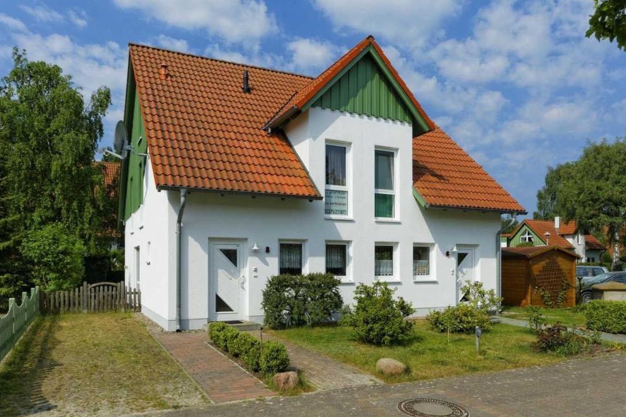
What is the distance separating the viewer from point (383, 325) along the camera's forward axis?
1050 centimetres

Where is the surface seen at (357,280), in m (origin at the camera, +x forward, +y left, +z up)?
(14.39, -1.26, -2.05)

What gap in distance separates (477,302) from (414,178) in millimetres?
4337

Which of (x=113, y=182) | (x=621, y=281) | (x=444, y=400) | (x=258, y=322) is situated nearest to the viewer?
(x=444, y=400)

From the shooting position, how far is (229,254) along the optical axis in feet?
43.0

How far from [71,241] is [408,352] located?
14.7 metres

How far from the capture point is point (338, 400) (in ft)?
22.9

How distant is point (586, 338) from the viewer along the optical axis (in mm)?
11286

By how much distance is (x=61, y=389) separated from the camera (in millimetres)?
7296

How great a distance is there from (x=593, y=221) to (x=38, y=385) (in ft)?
144

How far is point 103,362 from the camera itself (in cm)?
896

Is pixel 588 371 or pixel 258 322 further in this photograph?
pixel 258 322

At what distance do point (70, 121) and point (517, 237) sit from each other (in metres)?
51.3

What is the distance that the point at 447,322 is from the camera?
1241 cm

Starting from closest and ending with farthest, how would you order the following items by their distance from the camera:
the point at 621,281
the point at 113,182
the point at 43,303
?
1. the point at 43,303
2. the point at 621,281
3. the point at 113,182

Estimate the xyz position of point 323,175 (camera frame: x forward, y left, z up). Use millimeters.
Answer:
(14161, -307, 919)

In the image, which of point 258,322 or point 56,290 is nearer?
point 258,322

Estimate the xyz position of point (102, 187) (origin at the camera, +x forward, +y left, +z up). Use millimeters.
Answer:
(25850, 10840, 1089)

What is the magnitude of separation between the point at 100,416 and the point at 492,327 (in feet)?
35.3

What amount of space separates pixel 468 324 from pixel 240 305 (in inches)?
228

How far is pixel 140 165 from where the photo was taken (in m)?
16.9

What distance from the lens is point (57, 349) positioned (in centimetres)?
1001

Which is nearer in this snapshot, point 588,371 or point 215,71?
point 588,371
